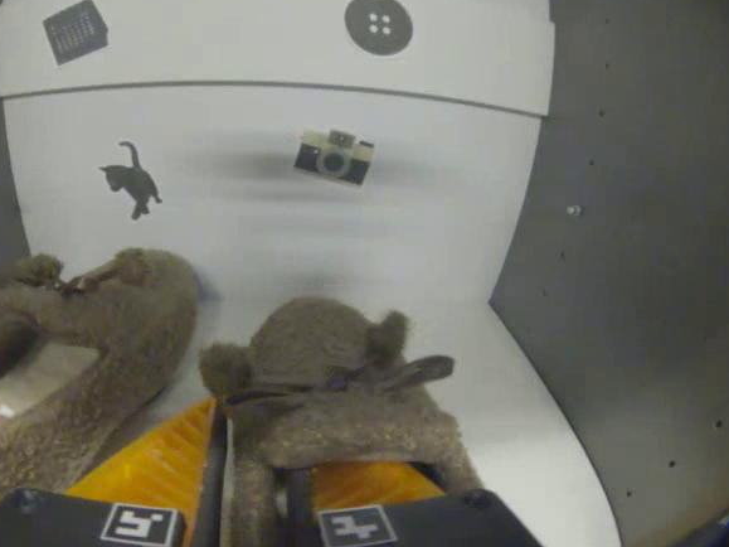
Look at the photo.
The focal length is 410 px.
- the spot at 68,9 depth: 129 mm
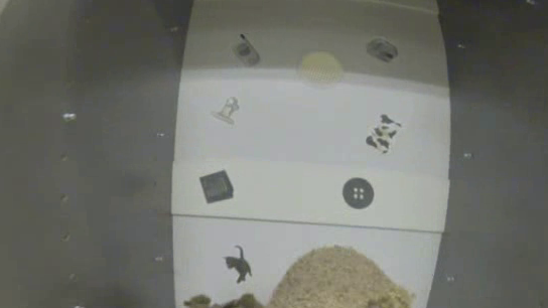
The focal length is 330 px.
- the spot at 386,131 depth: 382 mm
